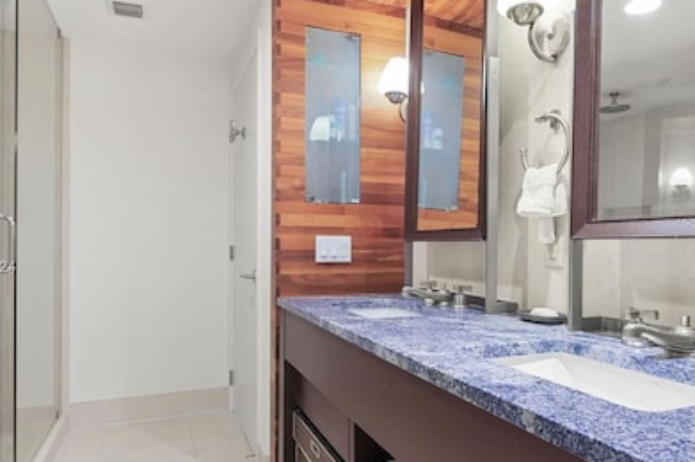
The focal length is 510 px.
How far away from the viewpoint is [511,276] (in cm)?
169

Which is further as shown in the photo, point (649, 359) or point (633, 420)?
point (649, 359)

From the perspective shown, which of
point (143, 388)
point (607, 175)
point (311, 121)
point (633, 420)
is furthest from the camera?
point (143, 388)

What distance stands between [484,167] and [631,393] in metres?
0.92

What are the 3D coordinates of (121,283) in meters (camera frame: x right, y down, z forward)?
(-1.40, 0.33, 3.17)

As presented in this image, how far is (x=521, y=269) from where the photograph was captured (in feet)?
5.38

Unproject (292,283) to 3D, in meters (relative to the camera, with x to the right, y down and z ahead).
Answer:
(-0.23, 0.23, 2.14)

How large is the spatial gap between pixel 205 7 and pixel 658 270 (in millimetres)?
2415

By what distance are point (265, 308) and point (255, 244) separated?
0.38 m

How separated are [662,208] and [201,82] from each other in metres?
2.94

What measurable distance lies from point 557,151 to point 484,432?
100 cm

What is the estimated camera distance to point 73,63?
10.2 feet

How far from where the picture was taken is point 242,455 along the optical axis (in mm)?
2601

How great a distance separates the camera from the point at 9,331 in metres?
2.24

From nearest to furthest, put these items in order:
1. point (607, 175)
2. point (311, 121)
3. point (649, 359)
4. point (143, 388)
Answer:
point (649, 359) < point (607, 175) < point (311, 121) < point (143, 388)

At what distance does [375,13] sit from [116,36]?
1630mm

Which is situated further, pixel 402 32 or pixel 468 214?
pixel 402 32

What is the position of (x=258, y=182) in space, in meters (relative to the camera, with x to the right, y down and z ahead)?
(-0.41, -0.22, 2.40)

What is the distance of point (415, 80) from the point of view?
6.75 feet

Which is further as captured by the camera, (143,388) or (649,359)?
(143,388)

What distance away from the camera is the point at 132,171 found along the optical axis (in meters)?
3.22

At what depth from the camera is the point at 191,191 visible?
11.0 feet

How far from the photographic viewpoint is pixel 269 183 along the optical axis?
225 centimetres
